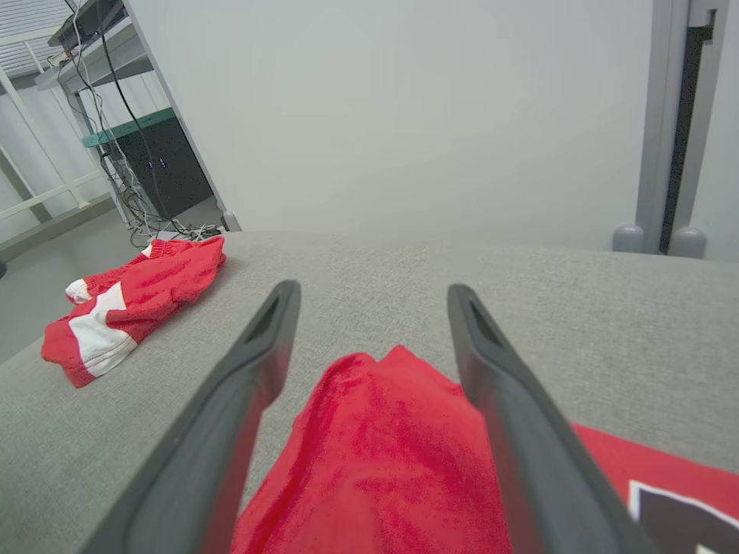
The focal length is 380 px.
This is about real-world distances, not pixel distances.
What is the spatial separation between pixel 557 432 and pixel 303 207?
883 mm

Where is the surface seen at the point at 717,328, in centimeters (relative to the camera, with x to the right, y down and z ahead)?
(20.0, 3.0, 20.6)

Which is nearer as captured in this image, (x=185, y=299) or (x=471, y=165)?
(x=185, y=299)

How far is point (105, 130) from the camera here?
5.481 ft

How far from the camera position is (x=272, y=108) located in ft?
2.551

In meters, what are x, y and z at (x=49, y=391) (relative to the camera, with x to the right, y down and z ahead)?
(-0.286, 0.102, 0.334)

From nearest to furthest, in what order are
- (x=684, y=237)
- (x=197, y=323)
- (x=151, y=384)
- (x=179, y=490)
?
(x=179, y=490) → (x=151, y=384) → (x=197, y=323) → (x=684, y=237)

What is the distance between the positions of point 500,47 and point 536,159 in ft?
0.528

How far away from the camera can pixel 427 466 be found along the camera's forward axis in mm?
144

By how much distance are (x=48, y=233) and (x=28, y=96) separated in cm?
84.7

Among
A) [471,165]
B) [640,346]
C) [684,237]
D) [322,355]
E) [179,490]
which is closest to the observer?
[179,490]

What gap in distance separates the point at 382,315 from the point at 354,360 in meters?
0.093

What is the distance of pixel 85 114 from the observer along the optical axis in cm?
170.7

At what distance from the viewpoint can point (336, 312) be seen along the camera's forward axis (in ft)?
1.018

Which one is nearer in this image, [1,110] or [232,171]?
[232,171]

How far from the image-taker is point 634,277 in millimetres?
269

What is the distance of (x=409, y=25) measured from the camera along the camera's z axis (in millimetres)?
537

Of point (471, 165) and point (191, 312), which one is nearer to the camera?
point (191, 312)

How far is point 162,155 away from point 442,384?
6.743 ft

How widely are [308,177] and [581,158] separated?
542 millimetres

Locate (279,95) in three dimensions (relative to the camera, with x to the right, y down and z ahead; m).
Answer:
(-0.178, -0.362, 0.746)

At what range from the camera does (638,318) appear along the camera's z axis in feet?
0.745

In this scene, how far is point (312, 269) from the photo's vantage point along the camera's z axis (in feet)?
1.287
